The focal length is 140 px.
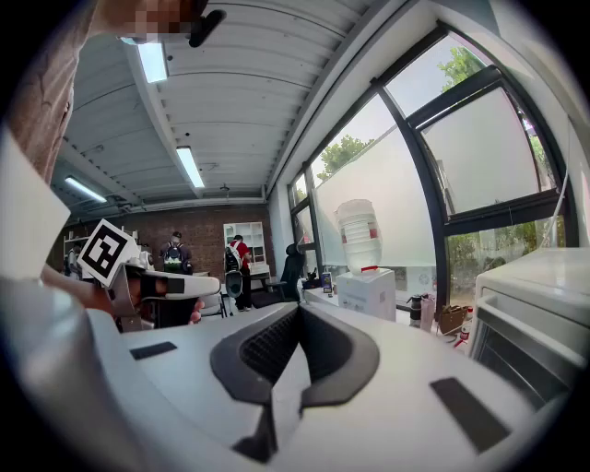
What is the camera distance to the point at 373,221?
81.5 cm

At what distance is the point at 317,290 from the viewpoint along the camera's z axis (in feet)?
6.74

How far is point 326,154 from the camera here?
1.93 m

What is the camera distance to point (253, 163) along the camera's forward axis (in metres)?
2.63

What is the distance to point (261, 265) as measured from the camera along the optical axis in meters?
3.44

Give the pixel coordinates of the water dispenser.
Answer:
[366, 289]

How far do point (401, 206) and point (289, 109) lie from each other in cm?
185.2

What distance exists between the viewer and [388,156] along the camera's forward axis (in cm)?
105.0

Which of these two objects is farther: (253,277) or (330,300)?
(253,277)

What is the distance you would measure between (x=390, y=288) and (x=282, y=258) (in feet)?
8.68

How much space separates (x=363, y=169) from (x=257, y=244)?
3080mm

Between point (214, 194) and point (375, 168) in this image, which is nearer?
point (375, 168)

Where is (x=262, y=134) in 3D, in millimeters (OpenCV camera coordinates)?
(-580, -1598, 1904)

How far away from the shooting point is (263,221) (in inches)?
151.49

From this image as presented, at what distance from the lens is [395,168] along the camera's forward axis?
1013 mm

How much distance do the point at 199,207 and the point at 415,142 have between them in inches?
172.01

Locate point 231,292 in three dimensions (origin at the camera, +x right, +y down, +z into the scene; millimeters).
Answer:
(-1102, 957, 2079)

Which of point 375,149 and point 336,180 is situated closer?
point 375,149
